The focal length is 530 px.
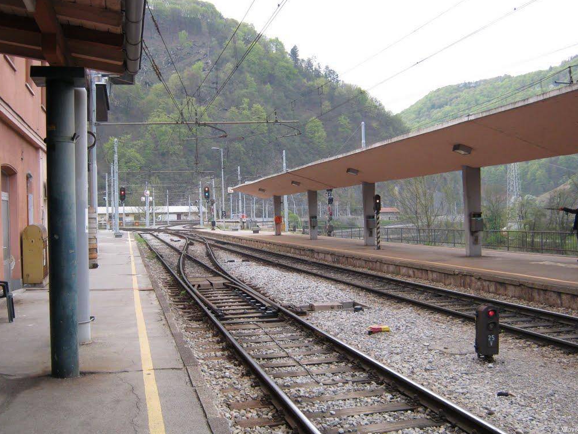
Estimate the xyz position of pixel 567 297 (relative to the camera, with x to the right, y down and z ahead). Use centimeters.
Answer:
(549, 158, 1041)

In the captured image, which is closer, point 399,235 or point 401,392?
point 401,392

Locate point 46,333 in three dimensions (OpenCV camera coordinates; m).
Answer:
(-3.52, 1.68, 7.68)

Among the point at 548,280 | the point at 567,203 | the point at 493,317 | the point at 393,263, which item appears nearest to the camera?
the point at 493,317

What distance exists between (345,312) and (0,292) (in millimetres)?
6289

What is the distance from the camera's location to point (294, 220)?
6662 centimetres

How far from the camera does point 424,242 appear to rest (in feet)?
93.2

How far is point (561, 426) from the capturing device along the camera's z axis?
4.72 metres

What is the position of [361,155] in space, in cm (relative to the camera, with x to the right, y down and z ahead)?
(263, -220, 1912)

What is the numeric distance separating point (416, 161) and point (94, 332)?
510 inches

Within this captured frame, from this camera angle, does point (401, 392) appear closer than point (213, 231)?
Yes

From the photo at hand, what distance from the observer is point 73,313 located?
18.1ft

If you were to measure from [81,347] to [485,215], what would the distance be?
25692mm

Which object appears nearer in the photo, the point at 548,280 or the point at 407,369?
the point at 407,369

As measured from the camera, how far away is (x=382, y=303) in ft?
36.8

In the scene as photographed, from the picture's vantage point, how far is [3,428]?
14.1ft

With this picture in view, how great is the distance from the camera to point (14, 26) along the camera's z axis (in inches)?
216

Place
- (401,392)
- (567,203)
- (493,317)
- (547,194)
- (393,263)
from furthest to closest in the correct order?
(547,194), (567,203), (393,263), (493,317), (401,392)

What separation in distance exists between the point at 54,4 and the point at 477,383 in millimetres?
5925

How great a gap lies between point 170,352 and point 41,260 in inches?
281

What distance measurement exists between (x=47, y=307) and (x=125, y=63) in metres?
5.32

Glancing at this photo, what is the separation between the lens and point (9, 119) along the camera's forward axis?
1063 cm

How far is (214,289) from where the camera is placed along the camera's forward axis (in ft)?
44.3
